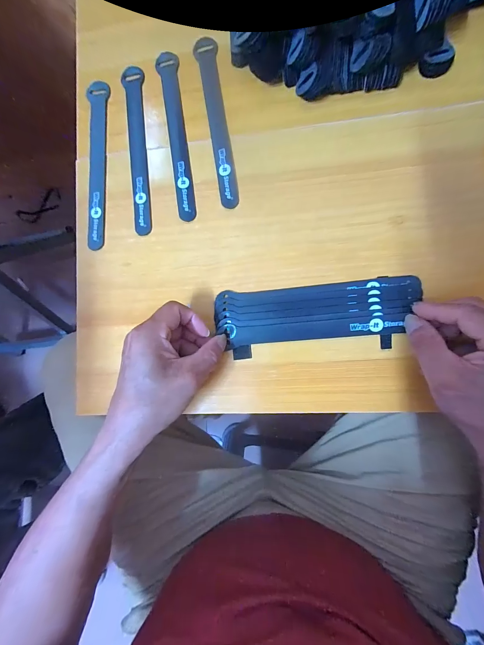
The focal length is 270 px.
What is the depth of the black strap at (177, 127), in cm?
30.8
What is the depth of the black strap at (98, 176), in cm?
31.9
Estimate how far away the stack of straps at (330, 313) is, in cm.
27.5
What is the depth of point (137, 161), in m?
0.312
